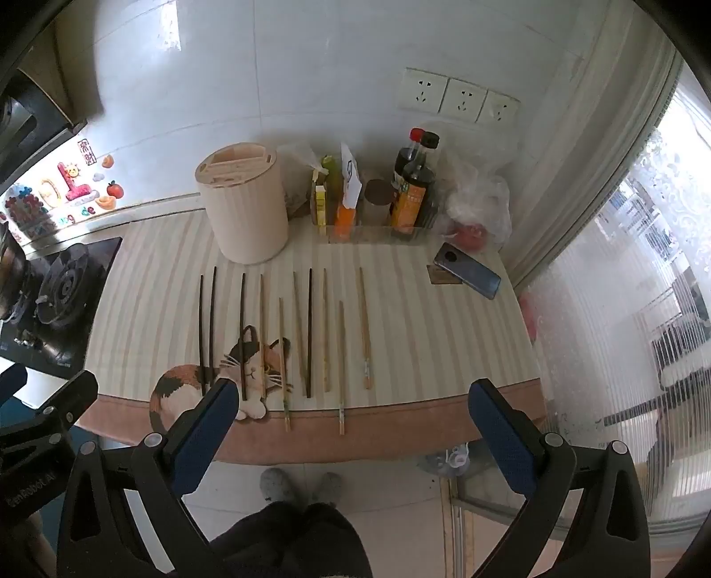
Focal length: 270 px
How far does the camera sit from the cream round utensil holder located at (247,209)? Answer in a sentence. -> Measured from the camera, the cream round utensil holder located at (247,209) is 44.6 cm away.
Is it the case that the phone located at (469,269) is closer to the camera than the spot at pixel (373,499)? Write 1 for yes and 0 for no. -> 1
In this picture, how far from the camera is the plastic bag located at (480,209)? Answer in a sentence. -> Along the camera's viewing axis, the plastic bag located at (480,209) is 51.8 cm out.
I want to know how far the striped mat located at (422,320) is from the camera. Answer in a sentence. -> From the lens, the striped mat located at (422,320) is about 55.0 cm away.
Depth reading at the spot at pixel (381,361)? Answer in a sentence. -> The spot at pixel (381,361) lies at roughly 50.1 cm from the camera.
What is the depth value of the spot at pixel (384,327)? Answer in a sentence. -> The z-distance from the camera to the spot at pixel (384,327) is 53.6 cm.
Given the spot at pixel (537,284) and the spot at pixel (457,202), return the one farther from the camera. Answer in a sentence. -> Ranking the spot at pixel (537,284) and the spot at pixel (457,202) by depth, the farther comes out as the spot at pixel (537,284).
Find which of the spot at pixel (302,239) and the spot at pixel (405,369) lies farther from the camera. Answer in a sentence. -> Out of the spot at pixel (302,239) and the spot at pixel (405,369), the one further from the camera is the spot at pixel (302,239).
